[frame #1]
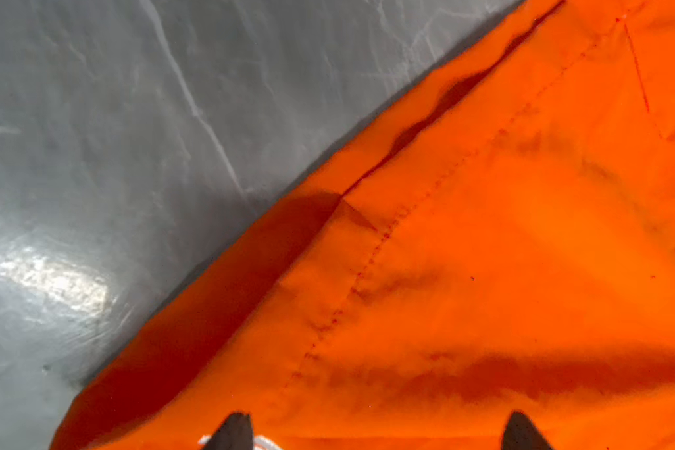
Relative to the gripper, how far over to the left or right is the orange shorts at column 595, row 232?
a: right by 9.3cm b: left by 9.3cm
a
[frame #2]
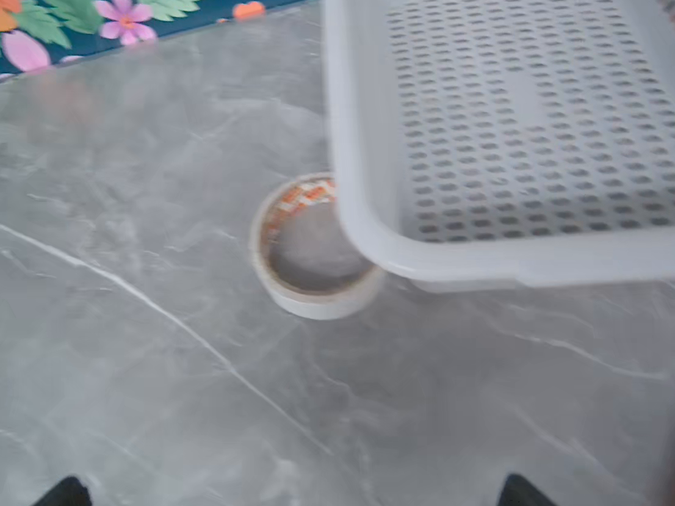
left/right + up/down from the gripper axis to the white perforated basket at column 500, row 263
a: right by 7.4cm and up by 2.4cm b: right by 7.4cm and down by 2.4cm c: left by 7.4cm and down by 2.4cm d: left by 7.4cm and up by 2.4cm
a
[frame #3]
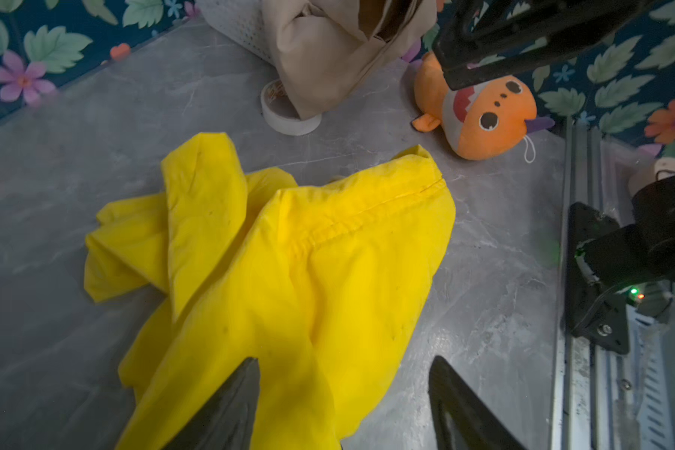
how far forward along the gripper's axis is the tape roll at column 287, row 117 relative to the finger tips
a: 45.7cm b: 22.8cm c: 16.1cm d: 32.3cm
d
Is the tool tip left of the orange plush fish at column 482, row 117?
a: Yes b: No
a
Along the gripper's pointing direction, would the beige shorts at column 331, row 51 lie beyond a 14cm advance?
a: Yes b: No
a
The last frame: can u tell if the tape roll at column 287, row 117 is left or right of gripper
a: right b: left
b
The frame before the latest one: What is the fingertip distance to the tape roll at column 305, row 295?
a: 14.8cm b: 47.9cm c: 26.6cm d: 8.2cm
a
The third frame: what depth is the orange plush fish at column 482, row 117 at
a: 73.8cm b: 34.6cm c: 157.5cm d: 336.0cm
b
